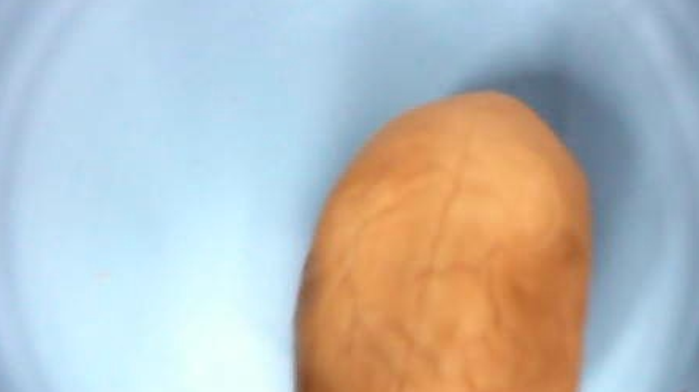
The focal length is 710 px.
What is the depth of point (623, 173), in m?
0.156
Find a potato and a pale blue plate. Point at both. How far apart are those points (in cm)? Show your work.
Potato: at (446, 331), depth: about 10.9 cm
Pale blue plate: at (98, 157), depth: about 16.2 cm
Offset in the image plane: about 8.6 cm
Depth offset = 16.2 - 10.9 = 5.3 cm
Total distance = sqrt(offset in the image plane^2 + depth offset^2) = sqrt(8.6^2 + 5.3^2) = 10.1 cm
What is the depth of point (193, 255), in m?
0.166
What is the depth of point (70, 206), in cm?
16.4
